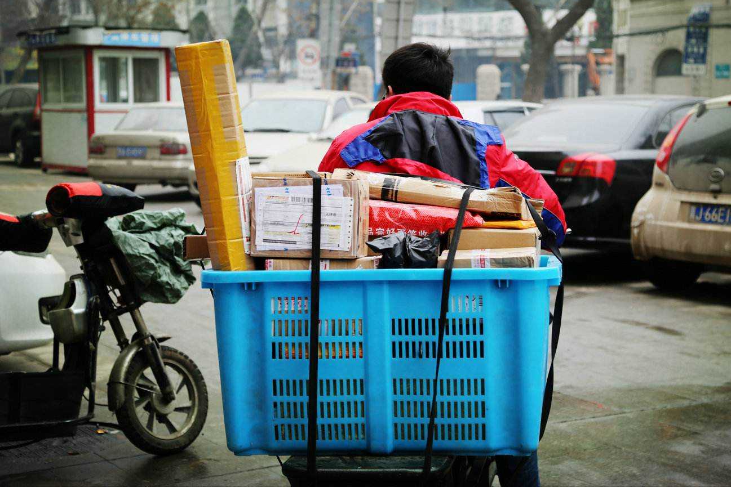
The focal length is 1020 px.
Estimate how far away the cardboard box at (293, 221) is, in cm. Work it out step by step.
Endpoints: (250, 215), (368, 215)
Actual size ≈ 26.6 cm
Size in pixels = 368 − 250 = 118 px
Depth = focal length × actual size ÷ size in pixels = 1020 × 26.6 ÷ 118 = 229.9 cm
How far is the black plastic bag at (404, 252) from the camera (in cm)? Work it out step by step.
Endpoints: (368, 246), (441, 246)
Actual size ≈ 16.6 cm
Size in pixels = 441 − 368 = 73 px
Depth = focal length × actual size ÷ size in pixels = 1020 × 16.6 ÷ 73 = 231.9 cm
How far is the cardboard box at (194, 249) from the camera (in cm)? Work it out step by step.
Endpoints: (183, 247), (208, 247)
Actual size ≈ 6.0 cm
Size in pixels = 208 − 183 = 25 px
Depth = focal length × actual size ÷ size in pixels = 1020 × 6.0 ÷ 25 = 244.8 cm
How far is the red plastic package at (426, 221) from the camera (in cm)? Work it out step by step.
Endpoints: (368, 219), (483, 220)
Actual size ≈ 27.4 cm
Size in pixels = √((483 − 368)² + (220 − 219)²) = 115 px
Depth = focal length × actual size ÷ size in pixels = 1020 × 27.4 ÷ 115 = 243.0 cm
